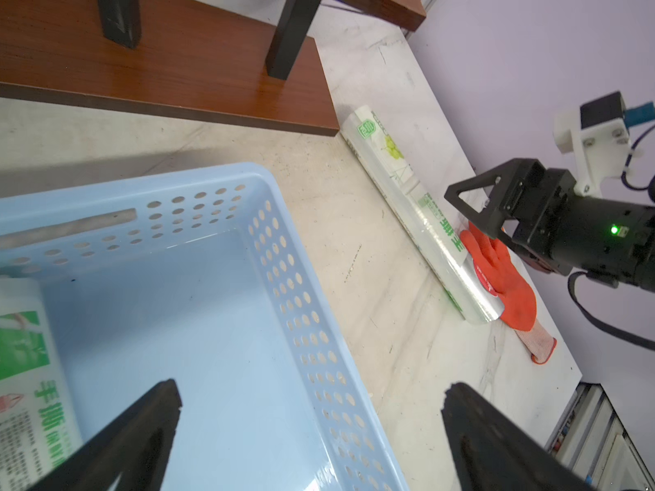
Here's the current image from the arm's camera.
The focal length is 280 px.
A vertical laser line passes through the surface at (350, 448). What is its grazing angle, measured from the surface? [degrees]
2
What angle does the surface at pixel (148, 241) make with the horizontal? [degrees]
84
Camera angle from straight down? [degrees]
36
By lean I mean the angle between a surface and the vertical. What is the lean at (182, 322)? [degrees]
88
